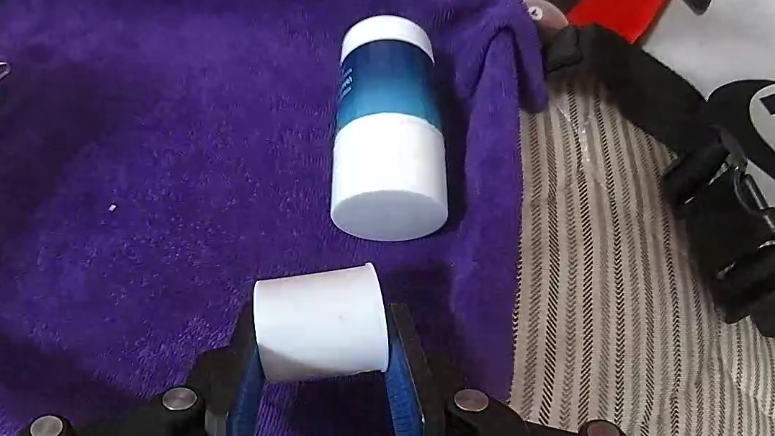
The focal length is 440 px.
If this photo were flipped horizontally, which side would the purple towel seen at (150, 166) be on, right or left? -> right
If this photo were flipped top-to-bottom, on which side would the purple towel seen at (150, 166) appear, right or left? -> left
